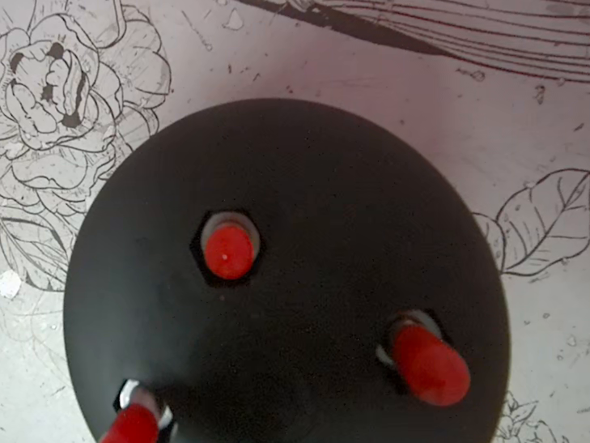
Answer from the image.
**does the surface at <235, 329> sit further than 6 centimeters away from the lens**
yep

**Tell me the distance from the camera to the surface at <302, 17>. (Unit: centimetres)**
22.2

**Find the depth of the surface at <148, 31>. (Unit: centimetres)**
21.6

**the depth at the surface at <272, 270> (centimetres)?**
11.5

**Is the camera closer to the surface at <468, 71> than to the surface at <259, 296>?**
nope

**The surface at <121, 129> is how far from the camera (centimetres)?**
21.9

